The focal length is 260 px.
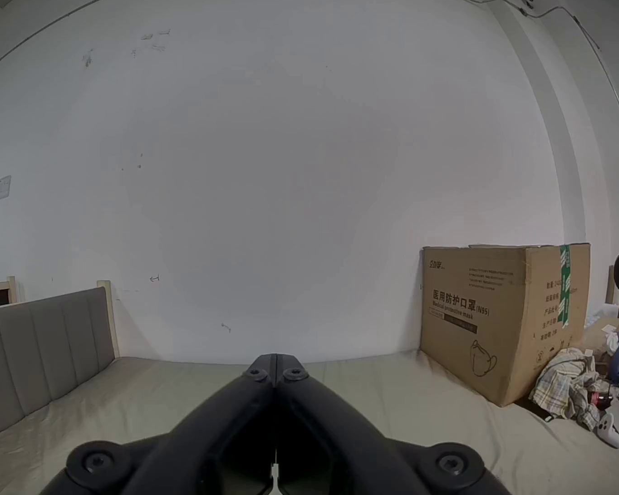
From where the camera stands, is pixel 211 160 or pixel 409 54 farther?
pixel 409 54

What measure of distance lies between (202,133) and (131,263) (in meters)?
0.699

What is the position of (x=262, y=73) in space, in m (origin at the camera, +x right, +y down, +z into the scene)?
(-0.210, -0.876, 1.083)

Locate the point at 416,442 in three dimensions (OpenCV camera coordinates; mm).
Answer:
(293, 496, 506)

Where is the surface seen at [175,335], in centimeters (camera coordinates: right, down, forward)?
(-60.4, 40.8, 102.4)

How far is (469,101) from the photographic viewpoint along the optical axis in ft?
4.028

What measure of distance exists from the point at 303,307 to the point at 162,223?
0.738 meters

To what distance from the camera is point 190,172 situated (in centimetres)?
104.1

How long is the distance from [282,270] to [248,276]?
0.489 ft

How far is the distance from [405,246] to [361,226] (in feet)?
0.782

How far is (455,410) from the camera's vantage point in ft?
2.005

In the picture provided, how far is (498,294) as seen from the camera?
67.3 cm

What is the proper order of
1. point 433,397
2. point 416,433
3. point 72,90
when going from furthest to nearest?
point 72,90, point 433,397, point 416,433

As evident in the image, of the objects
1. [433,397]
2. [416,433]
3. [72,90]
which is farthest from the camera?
[72,90]

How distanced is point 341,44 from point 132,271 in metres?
1.609

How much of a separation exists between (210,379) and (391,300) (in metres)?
0.857

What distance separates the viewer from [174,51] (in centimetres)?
102.3

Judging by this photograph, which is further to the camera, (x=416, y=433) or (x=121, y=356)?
(x=121, y=356)

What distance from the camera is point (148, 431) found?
491mm

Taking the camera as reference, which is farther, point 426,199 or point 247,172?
point 426,199

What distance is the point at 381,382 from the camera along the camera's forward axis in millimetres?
855

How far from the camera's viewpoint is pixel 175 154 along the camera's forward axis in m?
1.032

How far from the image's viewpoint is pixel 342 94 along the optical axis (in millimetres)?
1129
